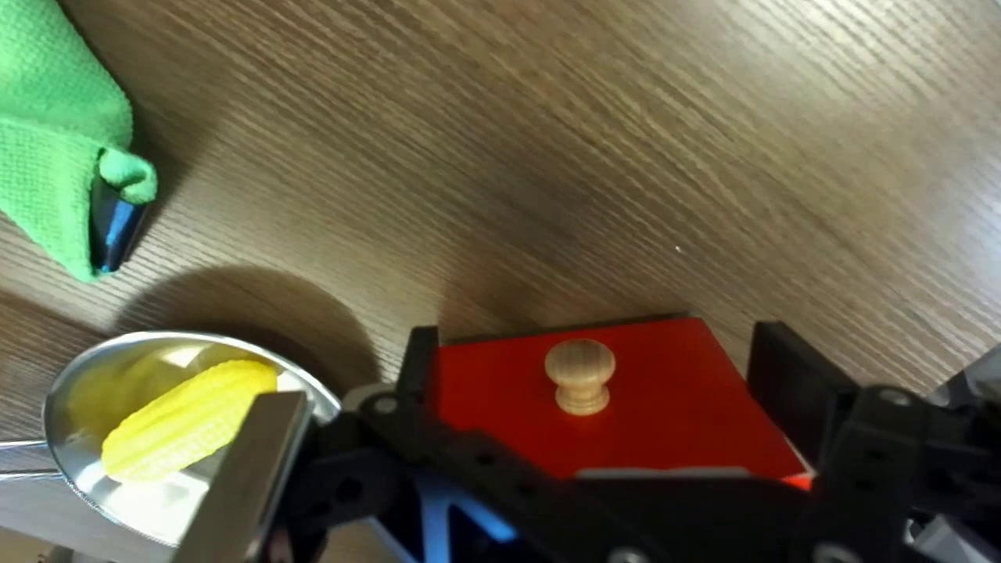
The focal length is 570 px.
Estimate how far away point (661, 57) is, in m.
0.20
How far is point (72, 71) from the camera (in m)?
0.19
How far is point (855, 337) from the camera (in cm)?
25.3
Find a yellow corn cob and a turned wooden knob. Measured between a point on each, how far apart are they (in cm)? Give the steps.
Yellow corn cob: at (185, 424), depth ≈ 24.1 cm
Turned wooden knob: at (579, 358), depth ≈ 19.3 cm
Difference across the image ≈ 16.2 cm
Depth difference = 24.1 − 19.3 = 4.8 cm
Total distance = √(difference across the image² + depth difference²) = √(16.2² + 4.8²) = 16.9 cm
